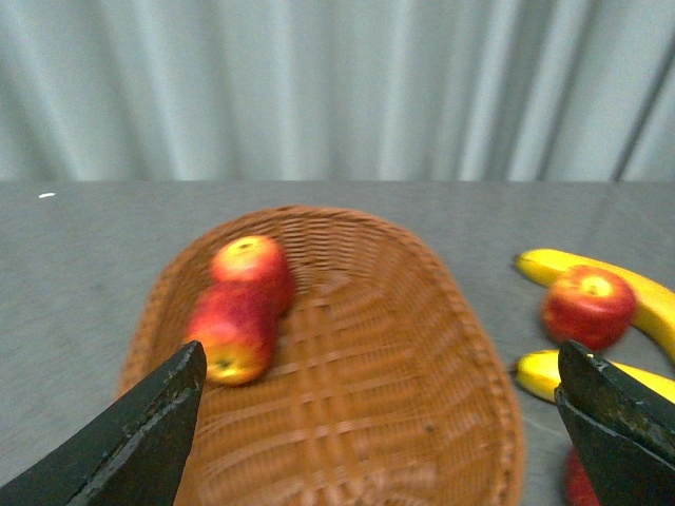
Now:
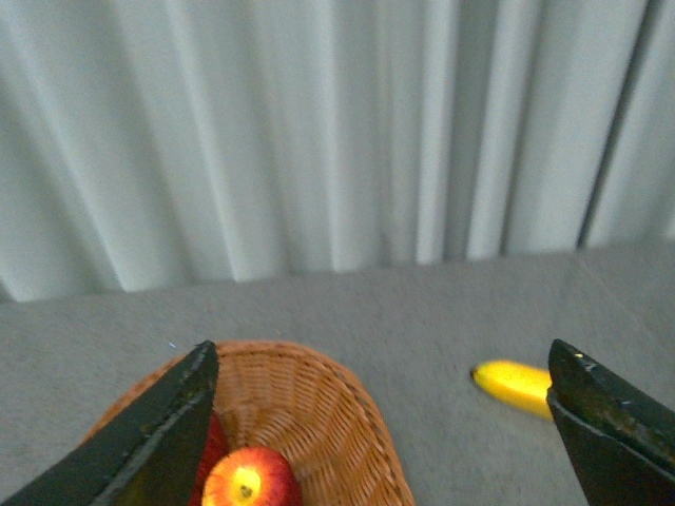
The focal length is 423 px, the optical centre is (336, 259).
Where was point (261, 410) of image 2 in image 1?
[320, 271]
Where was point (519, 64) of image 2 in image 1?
out of view
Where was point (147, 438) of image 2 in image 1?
on the gripper
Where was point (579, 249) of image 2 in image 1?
[615, 181]
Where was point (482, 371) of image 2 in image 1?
[526, 256]
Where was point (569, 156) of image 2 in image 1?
[622, 81]
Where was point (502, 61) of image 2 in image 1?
out of view
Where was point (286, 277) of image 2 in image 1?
[334, 181]
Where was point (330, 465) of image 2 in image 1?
[388, 313]
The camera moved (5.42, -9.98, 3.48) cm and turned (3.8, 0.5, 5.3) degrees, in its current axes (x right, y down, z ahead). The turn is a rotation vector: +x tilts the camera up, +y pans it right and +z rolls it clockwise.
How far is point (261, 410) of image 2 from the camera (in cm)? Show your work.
In image 1: (320, 271)
Lens distortion: small
With the camera's turn undone = (320, 271) rotated by (-3.8, -0.5, -5.3) degrees = (319, 301)
Disparity in y = 301 − 410 = -109 px
Pixels from centre = 301 − 259 = 42 px
Depth = (focal length × move down − pixels from centre × move ahead) ÷ disparity = (423 × (-9.98) − 42 × 3.48) ÷ (-109) = (-4221.54 − 146.16) ÷ (-109) = -4367.7 ÷ (-109) = 40.1 cm
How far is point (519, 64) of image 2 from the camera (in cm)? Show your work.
In image 1: out of view, so can't triangulate
Depth ≈ 47.0 cm
